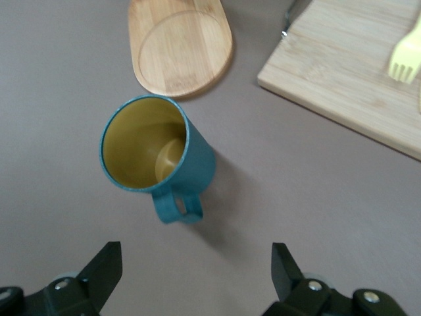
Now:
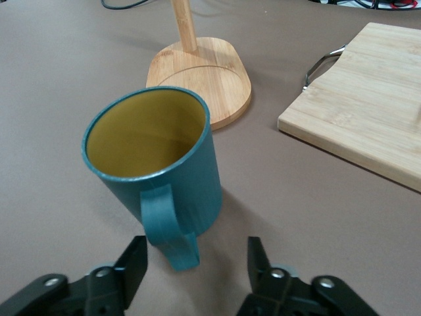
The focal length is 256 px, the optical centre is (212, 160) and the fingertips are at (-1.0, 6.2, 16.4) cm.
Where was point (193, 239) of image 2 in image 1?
[195, 197]
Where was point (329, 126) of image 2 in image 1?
[302, 83]
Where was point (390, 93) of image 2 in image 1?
[366, 33]
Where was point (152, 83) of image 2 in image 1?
[135, 43]
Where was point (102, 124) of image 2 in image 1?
[109, 136]
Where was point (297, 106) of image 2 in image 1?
[274, 62]
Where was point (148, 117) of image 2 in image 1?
[142, 115]
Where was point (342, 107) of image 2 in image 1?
[316, 58]
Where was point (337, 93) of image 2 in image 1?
[314, 40]
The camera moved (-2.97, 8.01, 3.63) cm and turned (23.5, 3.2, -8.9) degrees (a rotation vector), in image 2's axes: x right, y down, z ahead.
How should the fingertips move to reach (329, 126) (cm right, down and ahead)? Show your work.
Same point in image 1: (302, 83)
Lens distortion: small
Corrected for the turn = (302, 83) rotated by (-23.5, -3.2, 8.9) degrees = (286, 203)
Parallax in y = 203 − 126 = 77 px
Pixels from centre = 203 − 160 = 43 px
Depth = (focal length × move down − pixels from centre × move ahead) / parallax = (256 × 8.01 − 43 × 3.63) / 77 = (2050.56 − 156.09) / 77 = 1894.47 / 77 = 24.6 cm
Right of the camera = (x − centre x) × depth / focal length = (329 − 212) × 24.6 / 256 = 11.2 cm
Down from the camera = (y − centre y) × depth / focal length = (126 − 160) × 24.6 / 256 = -3.3 cm
Offset = (right, down, depth) − fingertips = (11.2, -3.3, 24.6) − (-1.0, 6.2, 16.4) = (12.2, -9.5, 8.2) cm
Between the fingers? no
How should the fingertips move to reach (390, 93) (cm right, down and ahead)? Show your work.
Same point in image 1: (366, 33)
Lens distortion: small
Corrected for the turn = (366, 33) rotated by (-23.5, -3.2, 8.9) degrees = (343, 169)
Parallax in y = 169 − 93 = 76 px
Pixels from centre = 169 − 160 = 9 px
Depth = (focal length × move down − pixels from centre × move ahead) / parallax = (256 × 8.01 − 9 × 3.63) / 76 = (2050.56 − 32.67) / 76 = 2017.89 / 76 = 26.6 cm
Right of the camera ≈ 18.7 cm
Down from the camera ≈ -7.1 cm
Offset = (right, down, depth) − fingertips = (18.7, -7.1, 26.6) − (-1.0, 6.2, 16.4) = (19.7, -13.3, 10.2) cm
Between the fingers? no
